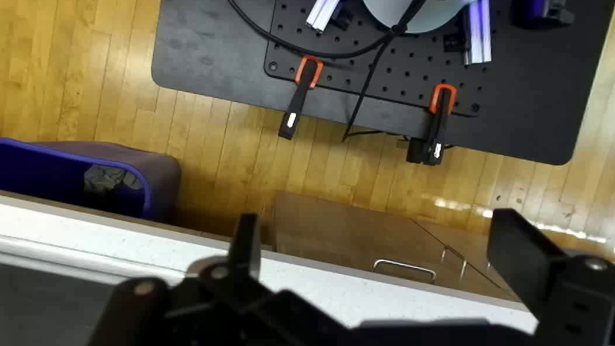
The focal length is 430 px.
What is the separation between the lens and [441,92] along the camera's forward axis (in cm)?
57.7

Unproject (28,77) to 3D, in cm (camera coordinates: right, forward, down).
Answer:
(-89.2, 134.7, -30.7)

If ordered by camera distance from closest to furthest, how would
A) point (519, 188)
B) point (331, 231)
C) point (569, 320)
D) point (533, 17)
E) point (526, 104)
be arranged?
point (569, 320)
point (533, 17)
point (526, 104)
point (331, 231)
point (519, 188)

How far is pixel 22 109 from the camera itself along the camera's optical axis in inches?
53.48

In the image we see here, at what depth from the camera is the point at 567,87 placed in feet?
1.96

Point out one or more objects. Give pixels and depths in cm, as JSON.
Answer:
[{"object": "sink", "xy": [20, 313], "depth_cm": 68.9}]

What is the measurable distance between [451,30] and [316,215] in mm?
622

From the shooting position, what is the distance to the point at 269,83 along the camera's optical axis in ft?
1.87

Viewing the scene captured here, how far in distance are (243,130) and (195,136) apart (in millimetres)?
156

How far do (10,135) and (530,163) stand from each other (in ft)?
5.65

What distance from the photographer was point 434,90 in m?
0.58

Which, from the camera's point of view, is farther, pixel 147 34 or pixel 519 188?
pixel 519 188

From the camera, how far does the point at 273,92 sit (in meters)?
0.57

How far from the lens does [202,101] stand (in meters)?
1.38

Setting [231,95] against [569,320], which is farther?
[231,95]

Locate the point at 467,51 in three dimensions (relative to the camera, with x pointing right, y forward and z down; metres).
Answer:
(0.211, 0.577, -0.161)

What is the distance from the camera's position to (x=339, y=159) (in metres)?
1.42

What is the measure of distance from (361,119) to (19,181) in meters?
0.87
